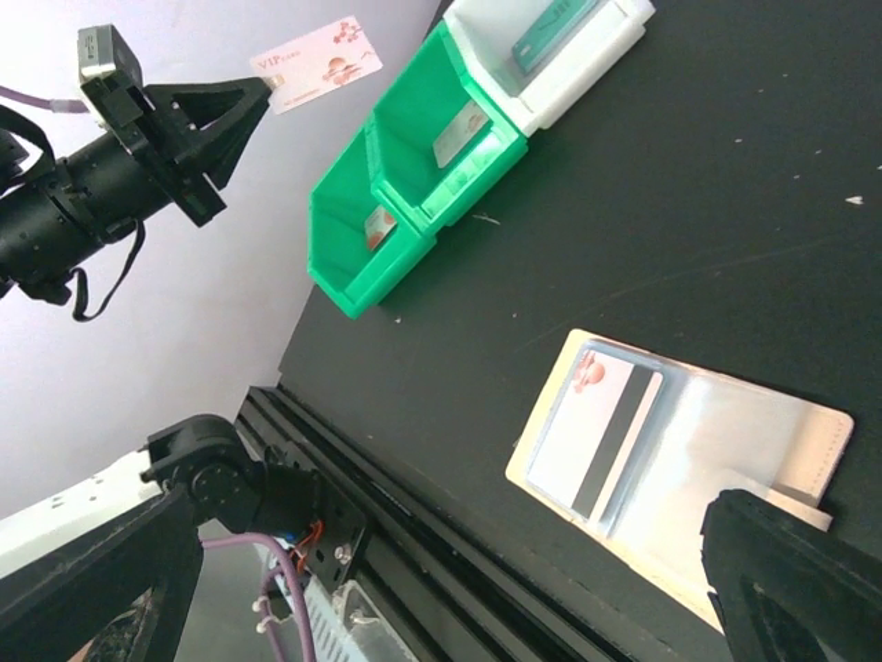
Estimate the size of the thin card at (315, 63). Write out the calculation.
True size ≈ 7.7 cm
Edge pixels: (269, 84), (366, 41)
Size in the image = √((366 - 269)² + (84 - 41)²) = 106 px
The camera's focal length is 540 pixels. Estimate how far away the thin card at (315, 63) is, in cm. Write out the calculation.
Depth = focal length · true size / size in the image = 540 · 7.7 / 106 = 39.2 cm
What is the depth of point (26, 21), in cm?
57.6
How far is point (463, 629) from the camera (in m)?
0.329
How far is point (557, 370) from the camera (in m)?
0.342
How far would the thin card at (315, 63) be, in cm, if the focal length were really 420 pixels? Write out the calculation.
Depth = focal length · true size / size in the image = 420 · 7.7 / 106 = 30.5 cm
